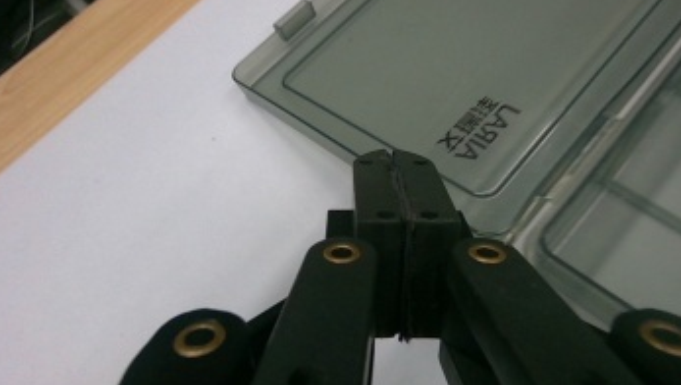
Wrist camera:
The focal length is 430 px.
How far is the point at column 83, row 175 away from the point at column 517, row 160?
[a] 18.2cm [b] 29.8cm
a
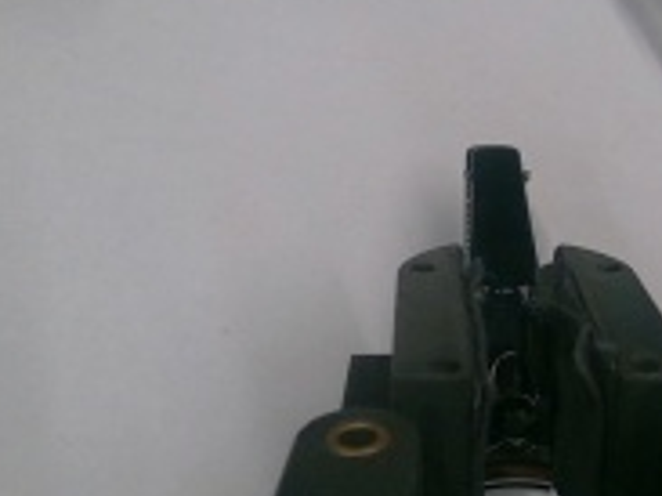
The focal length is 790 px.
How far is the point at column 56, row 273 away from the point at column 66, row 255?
0.4cm
